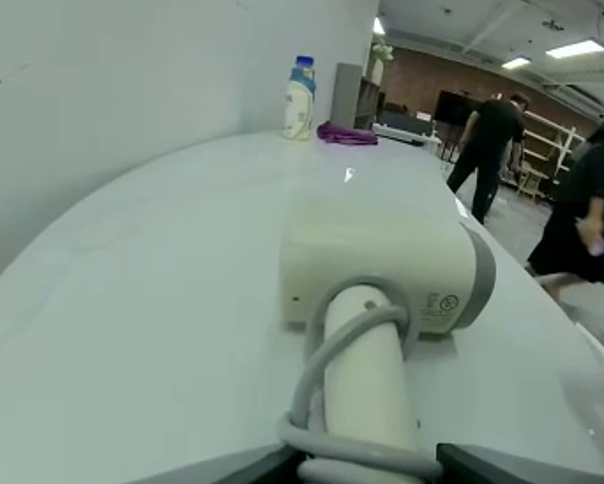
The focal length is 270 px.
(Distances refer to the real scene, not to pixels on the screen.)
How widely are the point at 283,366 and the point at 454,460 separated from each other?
0.10 m

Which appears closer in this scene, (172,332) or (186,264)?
(172,332)

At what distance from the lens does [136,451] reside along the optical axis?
9.3 centimetres

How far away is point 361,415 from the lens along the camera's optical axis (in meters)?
0.09

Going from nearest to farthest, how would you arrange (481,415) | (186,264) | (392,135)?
1. (481,415)
2. (186,264)
3. (392,135)

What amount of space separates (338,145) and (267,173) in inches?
12.39

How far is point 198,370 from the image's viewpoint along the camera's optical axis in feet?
0.44

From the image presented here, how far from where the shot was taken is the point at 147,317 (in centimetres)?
16.7

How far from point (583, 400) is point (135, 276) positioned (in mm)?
353

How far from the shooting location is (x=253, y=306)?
17.7 centimetres

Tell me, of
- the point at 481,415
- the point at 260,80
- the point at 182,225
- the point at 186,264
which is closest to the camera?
the point at 481,415

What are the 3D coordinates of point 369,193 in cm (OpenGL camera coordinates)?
(9.5, 7.3, -38.4)

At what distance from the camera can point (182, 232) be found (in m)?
0.26

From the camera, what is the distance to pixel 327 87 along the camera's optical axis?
1372 millimetres

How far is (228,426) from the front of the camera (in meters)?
0.11

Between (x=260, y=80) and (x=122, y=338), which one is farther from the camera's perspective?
(x=260, y=80)

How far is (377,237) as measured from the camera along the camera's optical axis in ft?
0.46

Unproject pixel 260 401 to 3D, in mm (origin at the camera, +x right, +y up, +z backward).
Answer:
(-24, -77, -118)

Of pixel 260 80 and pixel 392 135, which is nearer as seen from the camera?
pixel 260 80

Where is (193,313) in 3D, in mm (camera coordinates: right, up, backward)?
(-73, -44, -171)

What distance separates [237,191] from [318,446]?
0.32m

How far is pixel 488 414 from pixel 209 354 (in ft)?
0.54

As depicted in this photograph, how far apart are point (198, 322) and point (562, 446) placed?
0.24 metres
